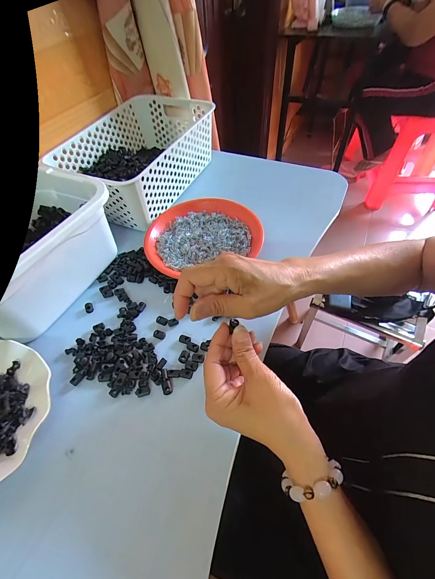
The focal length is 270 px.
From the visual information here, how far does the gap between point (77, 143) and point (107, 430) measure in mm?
496

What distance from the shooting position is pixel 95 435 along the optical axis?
0.292m

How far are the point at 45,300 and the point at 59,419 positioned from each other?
0.501 feet

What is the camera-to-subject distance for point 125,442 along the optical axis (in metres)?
0.287

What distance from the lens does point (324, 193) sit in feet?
2.056

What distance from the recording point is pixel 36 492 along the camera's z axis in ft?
0.835

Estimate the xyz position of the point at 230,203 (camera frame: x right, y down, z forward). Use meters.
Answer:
(0.024, -0.157, 0.487)

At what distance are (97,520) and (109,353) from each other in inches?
6.58

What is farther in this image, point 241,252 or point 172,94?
point 172,94

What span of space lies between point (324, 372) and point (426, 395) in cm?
19.2

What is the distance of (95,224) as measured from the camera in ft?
1.265

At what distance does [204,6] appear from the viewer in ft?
3.029

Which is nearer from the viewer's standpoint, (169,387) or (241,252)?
(169,387)

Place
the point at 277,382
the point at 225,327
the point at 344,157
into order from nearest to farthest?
the point at 277,382 → the point at 225,327 → the point at 344,157

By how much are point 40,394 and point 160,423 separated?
5.68 inches

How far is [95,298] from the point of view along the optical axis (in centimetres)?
40.9

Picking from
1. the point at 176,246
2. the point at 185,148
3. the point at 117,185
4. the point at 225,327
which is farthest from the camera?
the point at 185,148

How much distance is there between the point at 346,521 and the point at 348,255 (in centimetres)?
26.3

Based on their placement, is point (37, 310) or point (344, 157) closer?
point (37, 310)

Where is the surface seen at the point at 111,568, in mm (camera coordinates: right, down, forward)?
(-92, 242, 230)

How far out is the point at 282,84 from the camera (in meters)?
1.364

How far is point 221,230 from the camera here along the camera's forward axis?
0.468 m

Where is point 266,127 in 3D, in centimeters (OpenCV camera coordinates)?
(31.2, -102.9, 168.8)
